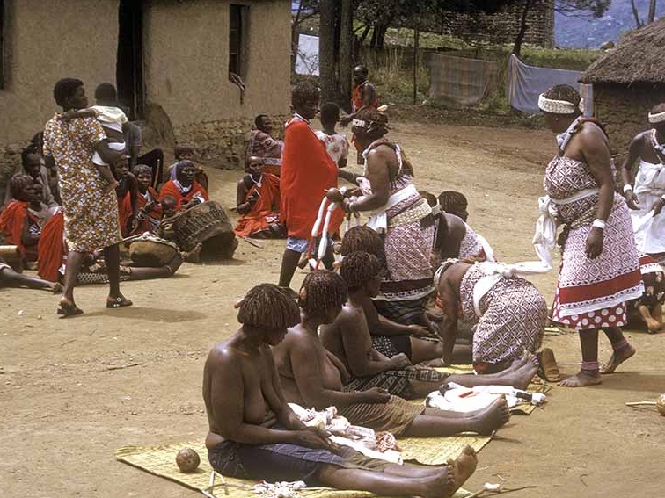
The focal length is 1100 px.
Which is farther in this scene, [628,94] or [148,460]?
[628,94]

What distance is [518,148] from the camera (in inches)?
896

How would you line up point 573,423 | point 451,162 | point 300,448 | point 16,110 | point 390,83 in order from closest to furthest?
point 300,448, point 573,423, point 16,110, point 451,162, point 390,83

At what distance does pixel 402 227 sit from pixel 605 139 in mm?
1400

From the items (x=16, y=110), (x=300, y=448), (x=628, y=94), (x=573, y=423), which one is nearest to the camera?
(x=300, y=448)

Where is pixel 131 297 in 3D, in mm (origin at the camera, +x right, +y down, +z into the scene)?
(-1744, 421, 9653)

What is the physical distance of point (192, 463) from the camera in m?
4.83

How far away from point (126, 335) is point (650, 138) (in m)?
4.49

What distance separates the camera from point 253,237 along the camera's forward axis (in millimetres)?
12831

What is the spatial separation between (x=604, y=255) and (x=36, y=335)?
4177 mm

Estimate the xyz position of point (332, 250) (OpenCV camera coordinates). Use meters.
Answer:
(0.00, 0.01, 8.55)

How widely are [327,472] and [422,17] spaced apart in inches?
839

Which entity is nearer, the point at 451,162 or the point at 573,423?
the point at 573,423

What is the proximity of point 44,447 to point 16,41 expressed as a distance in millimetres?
8218

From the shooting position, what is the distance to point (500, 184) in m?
18.3

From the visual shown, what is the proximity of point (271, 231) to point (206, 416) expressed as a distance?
6.91 m

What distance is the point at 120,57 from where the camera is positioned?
1550cm

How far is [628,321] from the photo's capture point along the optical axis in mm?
8370

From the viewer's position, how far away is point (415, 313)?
23.4 feet

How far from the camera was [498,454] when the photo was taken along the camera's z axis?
5.16 metres

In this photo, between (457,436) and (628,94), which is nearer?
(457,436)

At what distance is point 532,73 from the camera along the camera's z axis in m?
28.0

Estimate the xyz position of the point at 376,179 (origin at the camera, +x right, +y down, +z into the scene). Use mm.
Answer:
(280, -437, 6933)
